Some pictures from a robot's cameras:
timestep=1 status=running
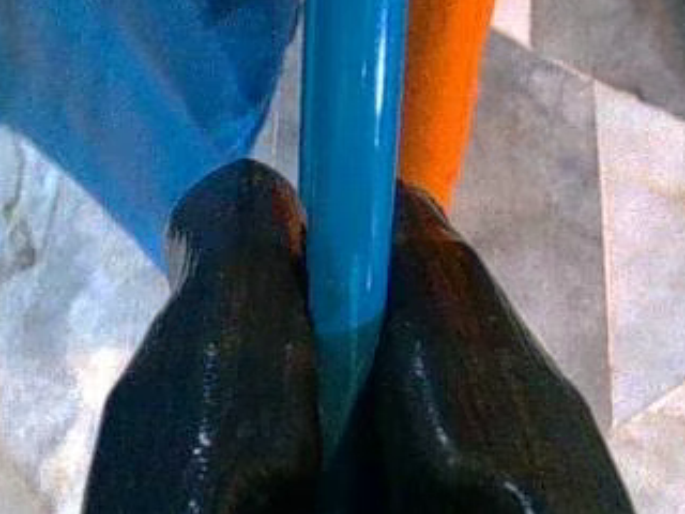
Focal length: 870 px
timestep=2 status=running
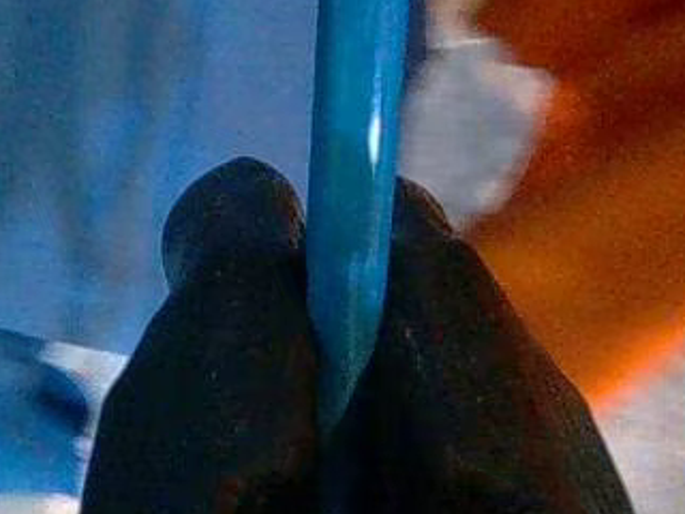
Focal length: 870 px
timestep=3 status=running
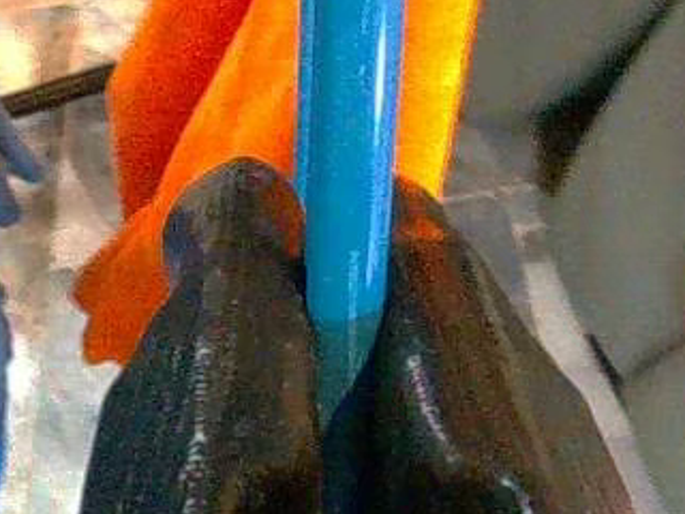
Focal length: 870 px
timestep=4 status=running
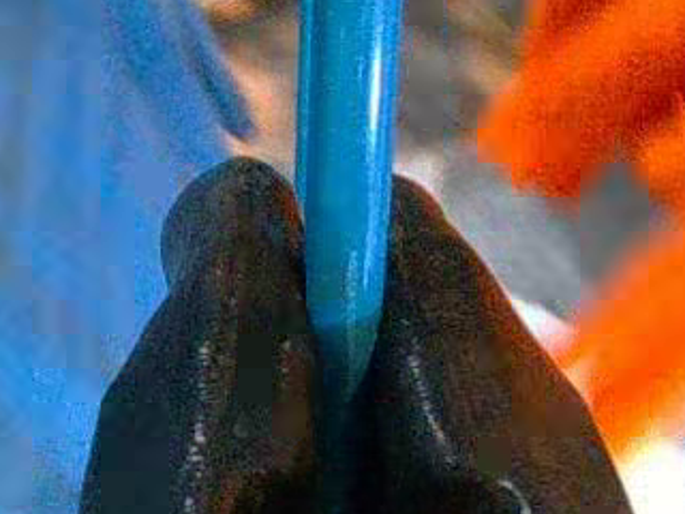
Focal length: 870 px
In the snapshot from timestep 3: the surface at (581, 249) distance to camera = 88 cm.
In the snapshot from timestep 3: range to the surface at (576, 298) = 92 cm.
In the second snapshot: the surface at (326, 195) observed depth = 7 cm.
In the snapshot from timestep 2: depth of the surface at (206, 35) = 22 cm.
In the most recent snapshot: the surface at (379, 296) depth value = 7 cm.
